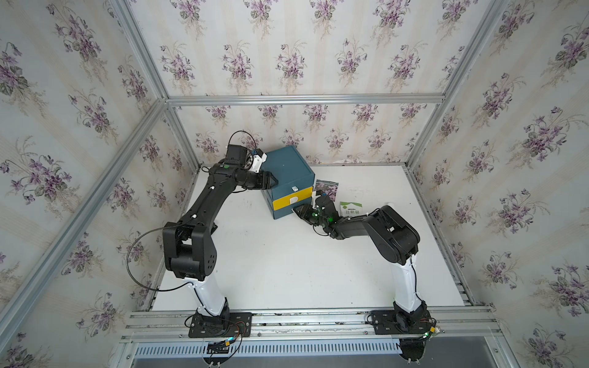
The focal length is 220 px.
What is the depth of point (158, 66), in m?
0.863
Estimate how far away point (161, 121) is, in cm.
96.7
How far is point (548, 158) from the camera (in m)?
0.615
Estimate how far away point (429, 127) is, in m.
1.074
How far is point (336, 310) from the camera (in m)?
0.777
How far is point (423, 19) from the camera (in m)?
0.776
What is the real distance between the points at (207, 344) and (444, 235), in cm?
104.0
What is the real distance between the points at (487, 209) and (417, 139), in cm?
48.2
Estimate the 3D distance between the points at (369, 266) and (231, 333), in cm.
54.4
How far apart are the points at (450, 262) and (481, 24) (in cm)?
88.3
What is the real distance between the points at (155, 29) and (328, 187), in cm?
91.6
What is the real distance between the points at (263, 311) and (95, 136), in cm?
75.6
